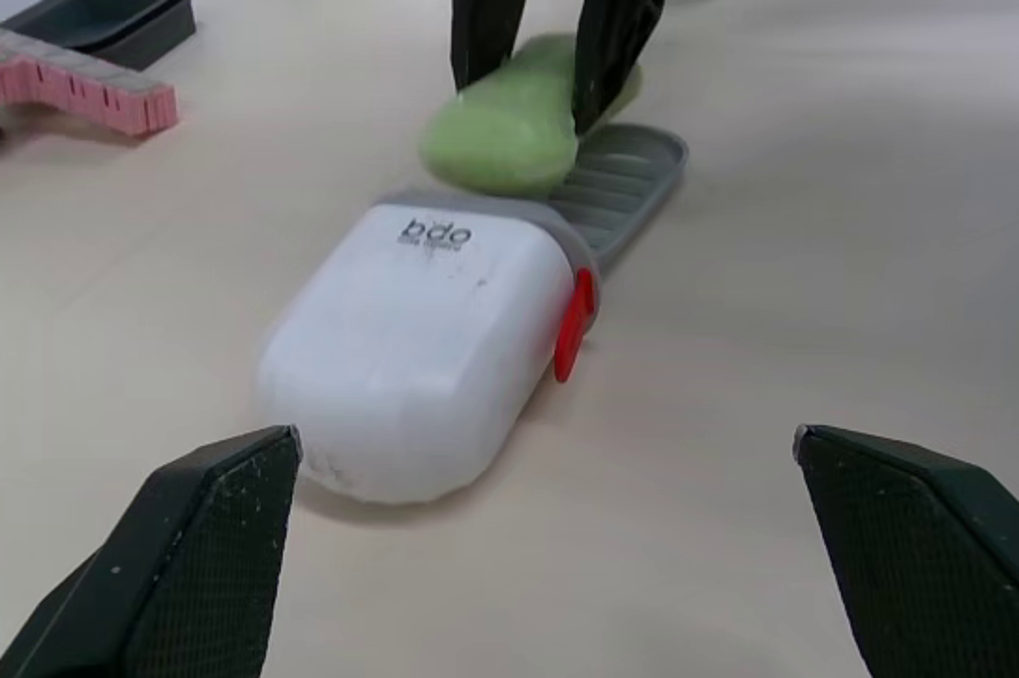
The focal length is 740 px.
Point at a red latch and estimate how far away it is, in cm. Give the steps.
Position in the image: (574, 324)
Edge pixels: (558, 378), (591, 275)
Span in pixels = sqrt((591 - 558)**2 + (378 - 275)**2) = 108 px
Actual span ~ 2.8 cm
Depth = focal length * actual span / span in pixels = 740 * 2.8 / 108 = 19.2 cm
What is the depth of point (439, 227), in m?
0.19
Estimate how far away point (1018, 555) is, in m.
0.06
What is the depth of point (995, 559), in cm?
6.4
